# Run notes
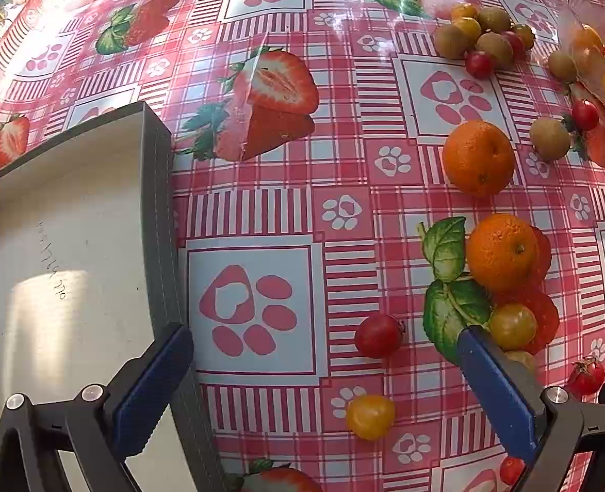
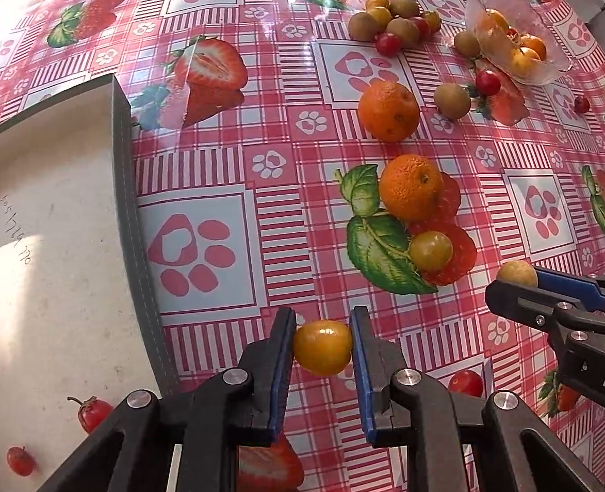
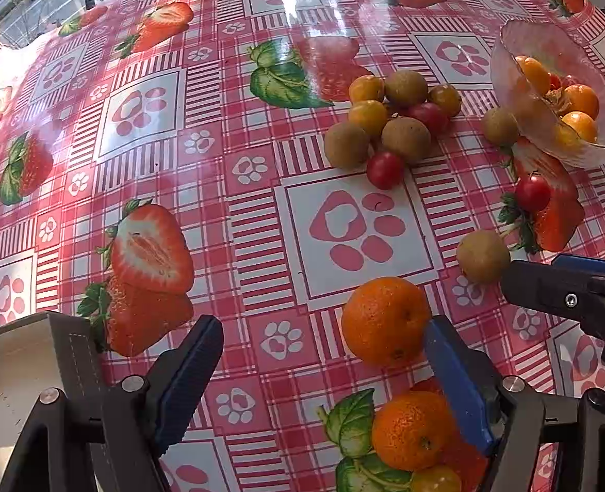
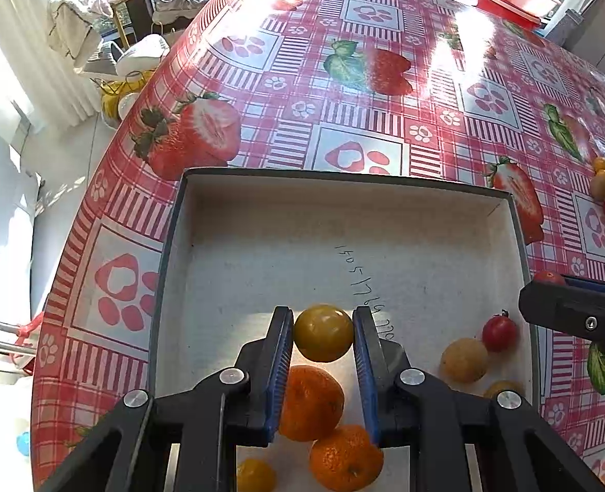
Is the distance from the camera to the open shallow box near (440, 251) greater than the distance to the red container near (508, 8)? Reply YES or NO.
NO
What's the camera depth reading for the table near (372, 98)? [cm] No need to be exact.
25 cm
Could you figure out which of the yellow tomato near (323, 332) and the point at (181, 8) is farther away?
The point at (181, 8)
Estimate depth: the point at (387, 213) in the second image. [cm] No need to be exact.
18 cm
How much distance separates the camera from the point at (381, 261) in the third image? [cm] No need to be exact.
15 cm
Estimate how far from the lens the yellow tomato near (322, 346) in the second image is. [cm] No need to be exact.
11 cm
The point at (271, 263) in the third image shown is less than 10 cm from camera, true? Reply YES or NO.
NO
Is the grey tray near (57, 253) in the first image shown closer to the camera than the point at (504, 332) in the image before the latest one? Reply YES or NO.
NO
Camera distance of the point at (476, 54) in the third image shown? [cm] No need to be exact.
20 cm
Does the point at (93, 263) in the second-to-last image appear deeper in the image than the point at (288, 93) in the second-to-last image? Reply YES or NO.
NO
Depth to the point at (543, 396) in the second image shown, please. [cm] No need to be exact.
16 cm
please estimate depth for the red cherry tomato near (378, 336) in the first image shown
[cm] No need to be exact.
13 cm
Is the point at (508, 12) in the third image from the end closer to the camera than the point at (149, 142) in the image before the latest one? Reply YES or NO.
NO
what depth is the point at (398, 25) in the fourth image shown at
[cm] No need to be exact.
30 cm
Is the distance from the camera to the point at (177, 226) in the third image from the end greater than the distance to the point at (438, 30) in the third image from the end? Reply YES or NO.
NO
